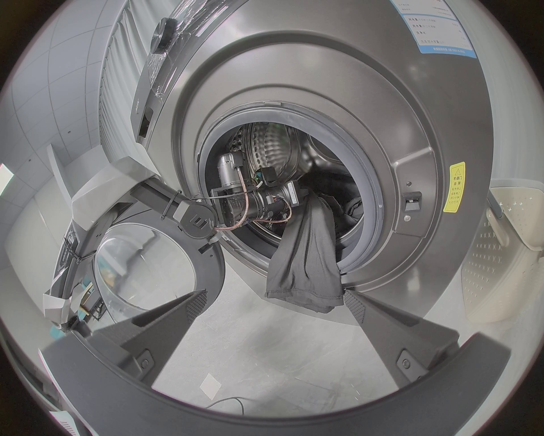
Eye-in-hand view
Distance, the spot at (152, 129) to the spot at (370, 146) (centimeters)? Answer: 37.9 cm
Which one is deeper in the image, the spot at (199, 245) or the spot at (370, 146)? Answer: The spot at (199, 245)
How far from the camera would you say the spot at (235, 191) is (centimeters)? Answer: 23.1 cm
